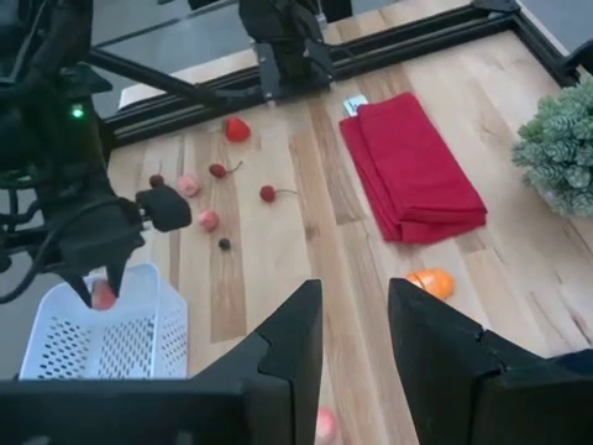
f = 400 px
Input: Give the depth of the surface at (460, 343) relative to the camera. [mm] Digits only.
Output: 67
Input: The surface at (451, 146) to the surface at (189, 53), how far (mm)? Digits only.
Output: 2340
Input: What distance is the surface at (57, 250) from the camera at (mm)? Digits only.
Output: 327
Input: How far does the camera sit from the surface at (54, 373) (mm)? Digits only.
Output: 453
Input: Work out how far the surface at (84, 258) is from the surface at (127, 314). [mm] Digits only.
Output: 226
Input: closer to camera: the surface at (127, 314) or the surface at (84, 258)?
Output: surface at (84, 258)
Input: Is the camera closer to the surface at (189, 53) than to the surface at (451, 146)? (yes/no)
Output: No
